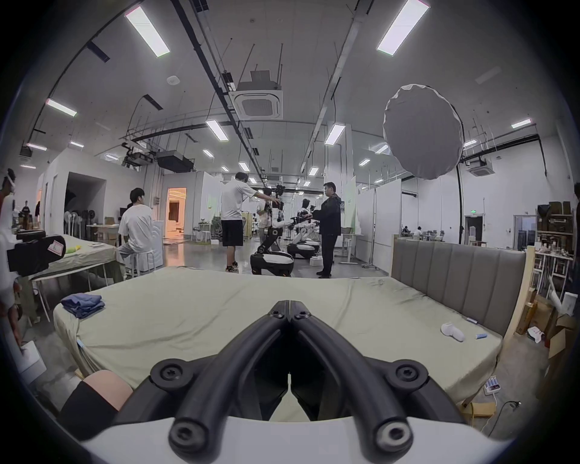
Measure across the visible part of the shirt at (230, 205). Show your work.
Actual size ~ 68.7 cm
Edge pixels: (223, 220), (243, 182)
Size in pixels = sqrt((243 - 223)**2 + (220 - 182)**2) = 43 px
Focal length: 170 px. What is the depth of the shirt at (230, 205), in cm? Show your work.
Depth = focal length * actual size / size in pixels = 170 * 68.7 / 43 = 271.6 cm
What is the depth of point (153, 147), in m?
5.534
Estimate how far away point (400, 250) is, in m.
1.220
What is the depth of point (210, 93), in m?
4.143
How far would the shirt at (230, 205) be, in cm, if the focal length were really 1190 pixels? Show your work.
Depth = focal length * actual size / size in pixels = 1190 * 68.7 / 43 = 1901.2 cm
